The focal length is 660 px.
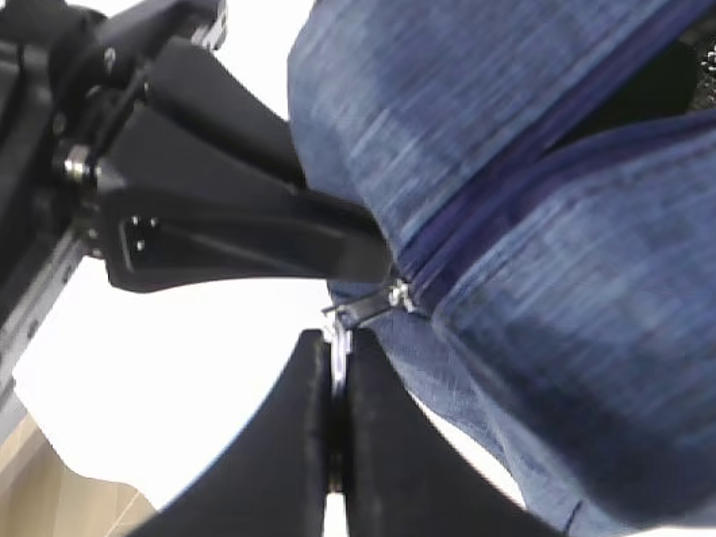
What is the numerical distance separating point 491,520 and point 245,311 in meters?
0.339

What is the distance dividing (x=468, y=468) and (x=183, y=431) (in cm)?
33.4

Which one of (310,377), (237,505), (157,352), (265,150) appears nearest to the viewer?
(237,505)

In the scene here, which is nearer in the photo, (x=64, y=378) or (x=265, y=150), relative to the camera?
(x=265, y=150)

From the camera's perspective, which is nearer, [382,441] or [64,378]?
[382,441]

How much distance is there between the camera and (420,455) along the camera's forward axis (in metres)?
0.079

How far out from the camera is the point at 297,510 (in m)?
0.068

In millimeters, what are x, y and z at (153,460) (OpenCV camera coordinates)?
(-117, 110, 385)

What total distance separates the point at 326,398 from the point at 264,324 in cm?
29.5

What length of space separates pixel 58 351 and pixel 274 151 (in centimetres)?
36.7

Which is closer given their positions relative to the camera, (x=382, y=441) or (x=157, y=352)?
(x=382, y=441)

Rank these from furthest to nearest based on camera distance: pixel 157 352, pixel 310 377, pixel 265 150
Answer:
1. pixel 157 352
2. pixel 265 150
3. pixel 310 377

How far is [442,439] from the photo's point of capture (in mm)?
83

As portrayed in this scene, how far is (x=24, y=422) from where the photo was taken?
1.367 metres

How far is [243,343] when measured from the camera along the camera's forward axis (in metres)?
0.387

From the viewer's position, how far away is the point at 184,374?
0.399 metres

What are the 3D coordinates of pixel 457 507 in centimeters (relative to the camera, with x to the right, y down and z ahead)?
(1.0, 2.4, 6.9)

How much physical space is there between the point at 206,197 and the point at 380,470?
0.088 m

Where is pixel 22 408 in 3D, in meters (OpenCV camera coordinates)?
(-0.681, 0.283, 1.355)

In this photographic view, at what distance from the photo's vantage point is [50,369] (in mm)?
458

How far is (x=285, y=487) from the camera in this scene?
0.237ft

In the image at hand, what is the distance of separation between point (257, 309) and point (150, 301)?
0.090 m

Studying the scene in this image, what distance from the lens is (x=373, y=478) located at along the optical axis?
0.244 ft
